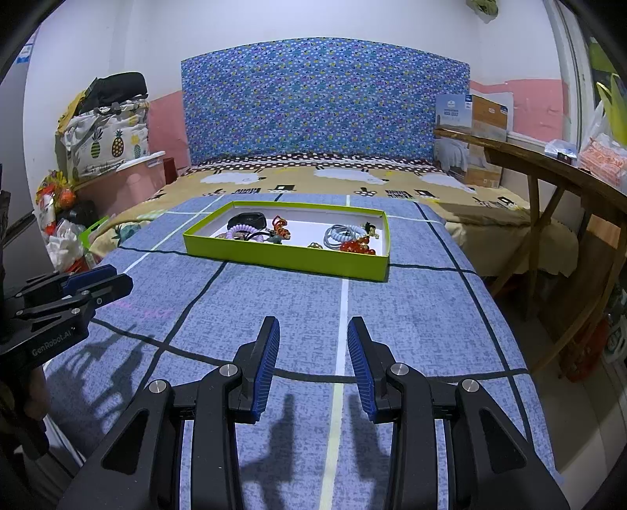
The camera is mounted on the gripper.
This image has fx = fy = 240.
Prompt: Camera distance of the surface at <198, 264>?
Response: About 306 mm.

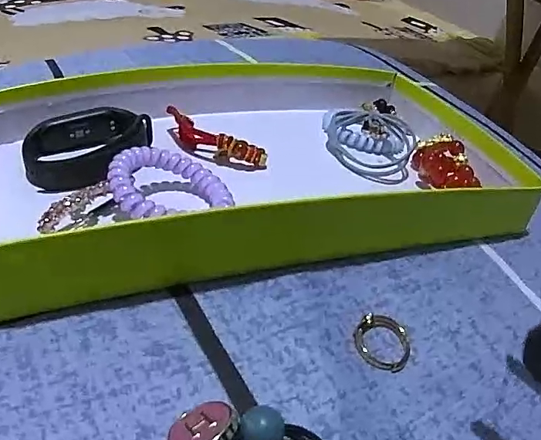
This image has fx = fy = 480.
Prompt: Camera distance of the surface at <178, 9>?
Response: About 907 mm.

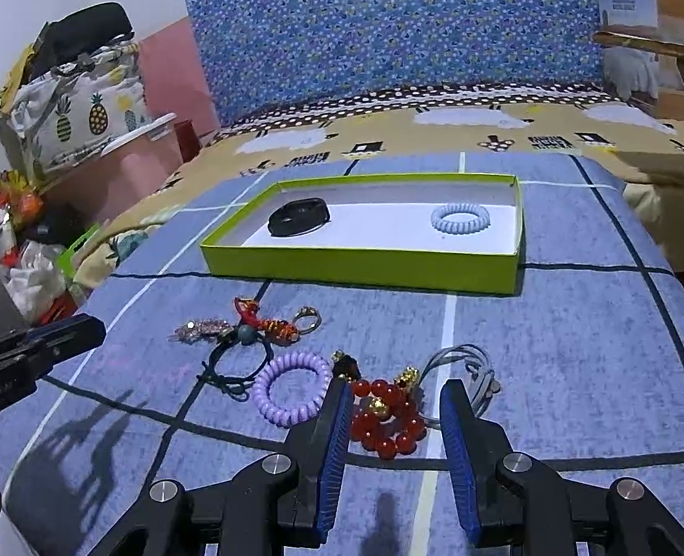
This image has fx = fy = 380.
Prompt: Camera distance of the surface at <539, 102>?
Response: About 1074 mm.

